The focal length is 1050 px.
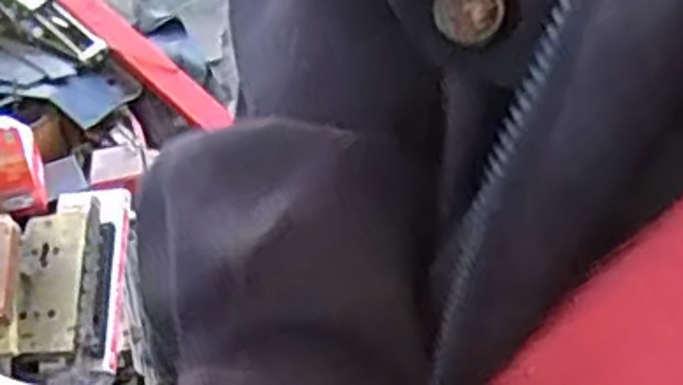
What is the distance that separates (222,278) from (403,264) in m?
0.05

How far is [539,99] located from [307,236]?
91 millimetres

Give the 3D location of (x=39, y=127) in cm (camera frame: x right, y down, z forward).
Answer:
(-40.4, -8.7, 137.3)

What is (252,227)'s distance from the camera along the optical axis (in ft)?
1.00

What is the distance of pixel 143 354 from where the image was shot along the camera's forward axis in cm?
132.3

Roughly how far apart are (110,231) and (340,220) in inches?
40.95

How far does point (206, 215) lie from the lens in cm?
31.8

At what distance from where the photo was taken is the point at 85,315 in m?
1.23

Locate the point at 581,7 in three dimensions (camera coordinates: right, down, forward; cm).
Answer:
(4.7, -3.7, 21.9)

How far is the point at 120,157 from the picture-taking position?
147.9 cm

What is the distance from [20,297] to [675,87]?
1113 mm

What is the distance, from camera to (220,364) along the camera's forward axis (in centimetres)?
30.0

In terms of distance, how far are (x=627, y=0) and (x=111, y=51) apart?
137.2 cm

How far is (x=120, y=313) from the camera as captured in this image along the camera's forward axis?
4.291ft

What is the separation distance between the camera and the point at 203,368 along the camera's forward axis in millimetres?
306

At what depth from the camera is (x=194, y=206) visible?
1.063 ft

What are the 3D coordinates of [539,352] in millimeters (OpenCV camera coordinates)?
(50, 41, 281)
